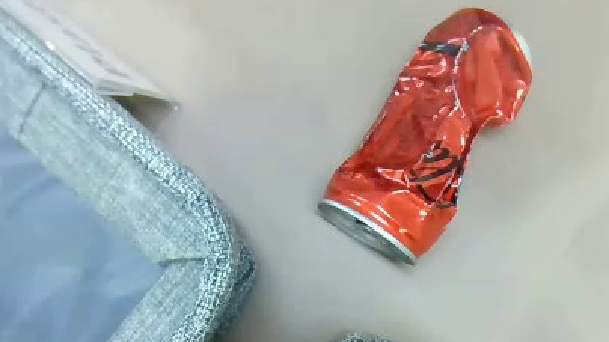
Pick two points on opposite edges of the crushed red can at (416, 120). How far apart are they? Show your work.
Physical size ≈ 4.5 cm
Opposite edges: (386, 101), (468, 155)
Apparent size = sqrt((468 - 386)^2 + (155 - 101)^2) = 98 px
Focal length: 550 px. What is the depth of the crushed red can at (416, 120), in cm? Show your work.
Distance from the camera = focal length * physical size / apparent size = 550 * 4.5 / 98 = 25.3 cm
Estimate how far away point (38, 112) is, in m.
0.221
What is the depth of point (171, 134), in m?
0.256
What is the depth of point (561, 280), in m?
0.277
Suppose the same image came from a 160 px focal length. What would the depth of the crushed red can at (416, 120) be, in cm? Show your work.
Distance from the camera = focal length * physical size / apparent size = 160 * 4.5 / 98 = 7.3 cm
